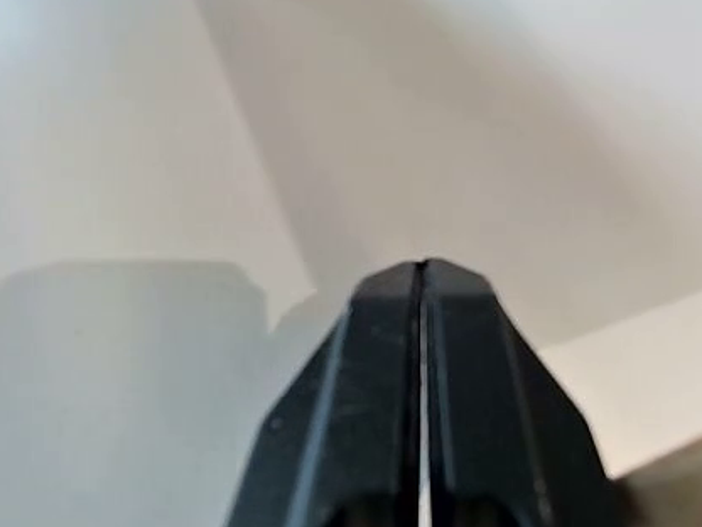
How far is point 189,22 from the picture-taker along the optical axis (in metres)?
0.14

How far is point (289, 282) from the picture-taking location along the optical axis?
0.11m

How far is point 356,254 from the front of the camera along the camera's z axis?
0.11 metres

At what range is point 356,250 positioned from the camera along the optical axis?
0.11 meters

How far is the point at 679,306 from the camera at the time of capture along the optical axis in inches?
4.34
